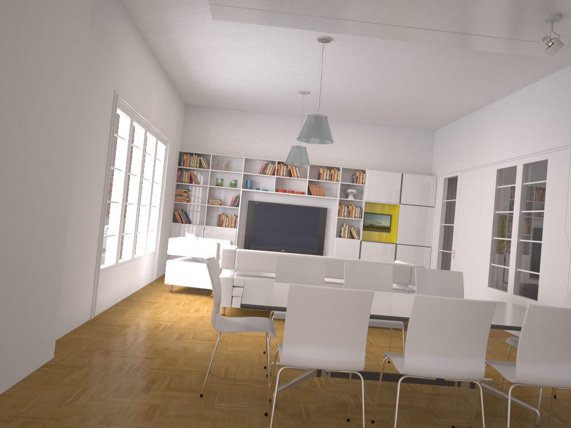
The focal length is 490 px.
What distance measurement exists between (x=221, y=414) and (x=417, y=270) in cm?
248

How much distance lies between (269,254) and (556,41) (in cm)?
381

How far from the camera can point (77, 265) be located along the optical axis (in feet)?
15.8

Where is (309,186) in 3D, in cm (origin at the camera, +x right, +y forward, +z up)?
(50, 1020, 34)

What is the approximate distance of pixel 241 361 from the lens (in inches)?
171

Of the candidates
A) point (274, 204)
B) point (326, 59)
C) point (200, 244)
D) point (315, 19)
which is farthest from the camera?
point (274, 204)

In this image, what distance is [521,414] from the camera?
12.0 feet

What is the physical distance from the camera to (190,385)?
363cm

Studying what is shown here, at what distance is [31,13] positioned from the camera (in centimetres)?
308

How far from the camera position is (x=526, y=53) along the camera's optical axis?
5395mm

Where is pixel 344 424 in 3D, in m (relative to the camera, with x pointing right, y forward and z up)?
(0.38, 3.17, -1.42)

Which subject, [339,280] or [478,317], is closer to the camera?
[478,317]

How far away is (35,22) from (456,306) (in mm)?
3092

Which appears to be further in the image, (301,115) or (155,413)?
(301,115)

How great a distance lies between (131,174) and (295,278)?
316cm

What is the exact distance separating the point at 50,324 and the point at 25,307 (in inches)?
20.4

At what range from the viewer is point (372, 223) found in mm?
10477

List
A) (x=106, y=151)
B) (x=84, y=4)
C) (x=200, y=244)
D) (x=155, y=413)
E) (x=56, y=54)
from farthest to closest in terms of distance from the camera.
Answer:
(x=200, y=244)
(x=106, y=151)
(x=84, y=4)
(x=56, y=54)
(x=155, y=413)

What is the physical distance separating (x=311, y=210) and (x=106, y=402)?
744cm

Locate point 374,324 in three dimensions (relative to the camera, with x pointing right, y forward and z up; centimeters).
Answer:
(77, 426, -104)

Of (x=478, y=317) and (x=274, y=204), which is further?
(x=274, y=204)

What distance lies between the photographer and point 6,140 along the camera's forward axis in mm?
2927

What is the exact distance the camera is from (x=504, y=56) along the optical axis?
5.99m
